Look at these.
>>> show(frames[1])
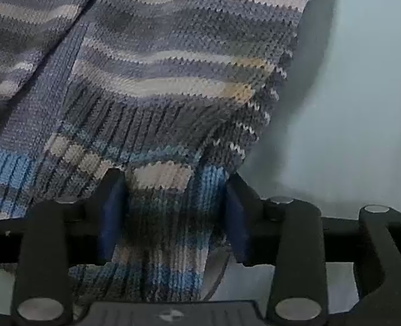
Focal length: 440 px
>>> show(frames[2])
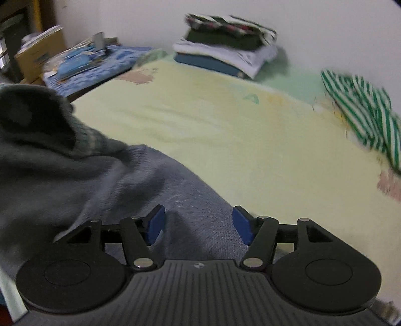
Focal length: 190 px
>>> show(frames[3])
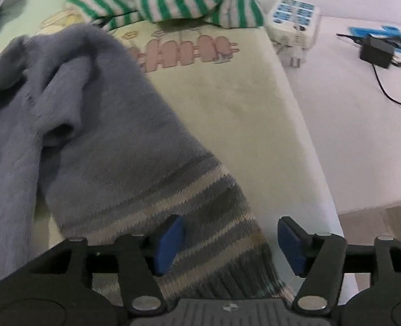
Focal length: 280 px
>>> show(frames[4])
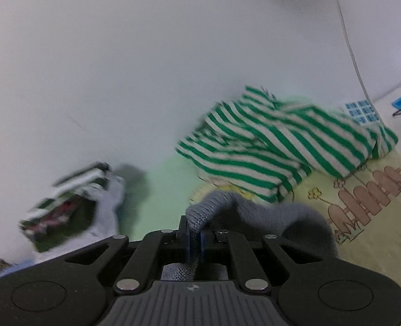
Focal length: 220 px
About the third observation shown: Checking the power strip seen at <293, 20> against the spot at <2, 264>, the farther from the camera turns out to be the power strip seen at <293, 20>.
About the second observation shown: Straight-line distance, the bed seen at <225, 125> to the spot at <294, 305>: 264 millimetres.
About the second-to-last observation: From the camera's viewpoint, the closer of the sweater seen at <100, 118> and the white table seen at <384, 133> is the sweater.
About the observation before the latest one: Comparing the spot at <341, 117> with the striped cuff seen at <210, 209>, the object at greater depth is the spot at <341, 117>.
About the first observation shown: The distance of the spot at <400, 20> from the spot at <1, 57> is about 207 millimetres.
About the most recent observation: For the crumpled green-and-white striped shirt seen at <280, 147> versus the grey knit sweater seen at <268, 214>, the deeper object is the crumpled green-and-white striped shirt.
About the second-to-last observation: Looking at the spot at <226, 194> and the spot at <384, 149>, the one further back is the spot at <384, 149>.
